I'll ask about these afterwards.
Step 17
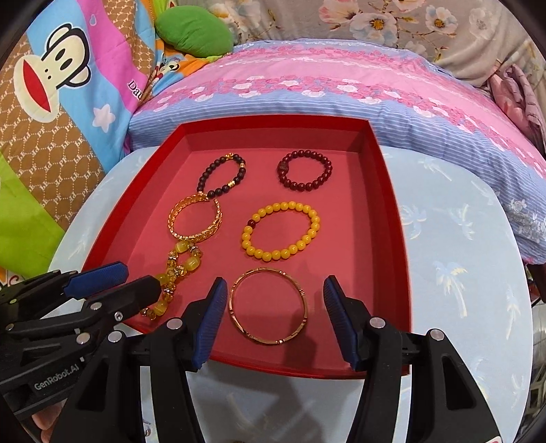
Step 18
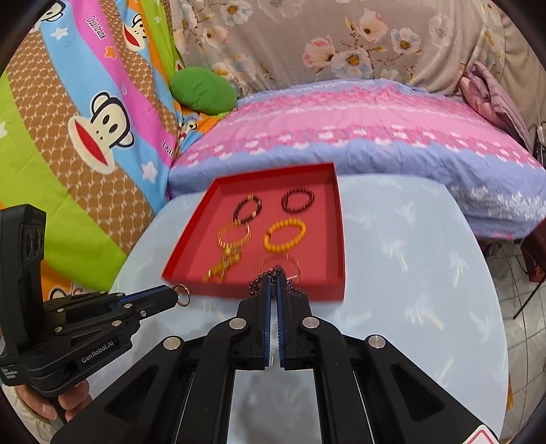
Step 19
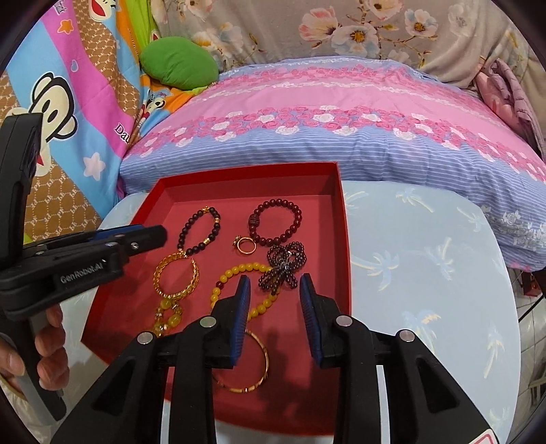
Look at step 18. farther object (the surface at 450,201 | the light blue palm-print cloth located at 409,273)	the surface at 450,201
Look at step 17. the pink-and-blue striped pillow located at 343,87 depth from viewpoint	32 cm
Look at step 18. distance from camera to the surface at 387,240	27 cm
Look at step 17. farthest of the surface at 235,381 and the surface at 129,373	the surface at 235,381
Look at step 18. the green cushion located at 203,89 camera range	75 cm
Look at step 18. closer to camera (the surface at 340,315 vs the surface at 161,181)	the surface at 340,315
